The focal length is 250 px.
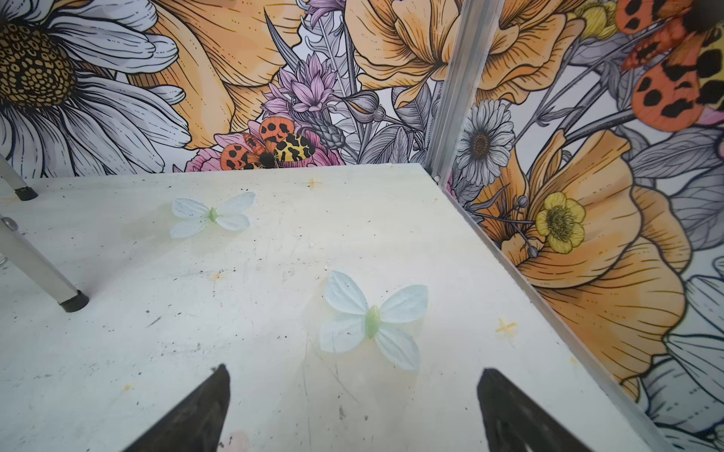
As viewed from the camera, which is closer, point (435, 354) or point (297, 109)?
point (435, 354)

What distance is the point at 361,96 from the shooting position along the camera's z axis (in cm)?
40.3

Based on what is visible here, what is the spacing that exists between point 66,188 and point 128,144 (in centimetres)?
9.4

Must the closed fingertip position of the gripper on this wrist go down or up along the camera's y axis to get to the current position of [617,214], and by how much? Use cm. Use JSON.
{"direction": "up", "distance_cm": 7.3}

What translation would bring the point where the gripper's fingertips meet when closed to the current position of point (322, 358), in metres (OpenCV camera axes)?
(-0.025, 0.039, 0.109)

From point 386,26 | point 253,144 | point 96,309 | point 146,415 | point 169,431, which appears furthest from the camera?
point 253,144

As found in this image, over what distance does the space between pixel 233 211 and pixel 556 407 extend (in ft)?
1.23

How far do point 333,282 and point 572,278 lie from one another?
0.27m

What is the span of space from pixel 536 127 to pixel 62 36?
0.56 metres

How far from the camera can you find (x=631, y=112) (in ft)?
0.74

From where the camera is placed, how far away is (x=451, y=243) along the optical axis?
0.31 metres

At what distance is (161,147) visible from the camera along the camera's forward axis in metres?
0.38

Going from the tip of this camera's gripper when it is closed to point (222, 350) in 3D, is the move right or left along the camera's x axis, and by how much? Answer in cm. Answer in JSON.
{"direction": "left", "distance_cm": 10.4}

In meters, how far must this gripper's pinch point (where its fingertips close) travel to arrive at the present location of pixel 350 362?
0.12

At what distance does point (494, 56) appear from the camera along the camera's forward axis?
1.168ft

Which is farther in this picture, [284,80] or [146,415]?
[284,80]

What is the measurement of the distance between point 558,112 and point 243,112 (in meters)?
0.41

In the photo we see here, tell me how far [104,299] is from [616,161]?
48.7cm

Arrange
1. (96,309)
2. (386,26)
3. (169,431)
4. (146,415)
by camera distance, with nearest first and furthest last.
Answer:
(169,431) < (146,415) < (96,309) < (386,26)

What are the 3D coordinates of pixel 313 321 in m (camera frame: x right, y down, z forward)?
(-0.037, 0.069, 0.226)

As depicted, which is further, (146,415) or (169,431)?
(146,415)

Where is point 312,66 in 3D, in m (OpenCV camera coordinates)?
(-0.061, -0.232, 0.362)

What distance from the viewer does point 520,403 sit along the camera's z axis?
7.2cm

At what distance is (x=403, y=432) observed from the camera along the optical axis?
17.2 cm

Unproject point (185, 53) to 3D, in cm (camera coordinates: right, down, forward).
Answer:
(-21.4, -22.1, 32.1)

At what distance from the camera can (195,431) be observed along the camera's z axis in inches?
2.82

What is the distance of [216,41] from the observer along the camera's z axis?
32.2cm
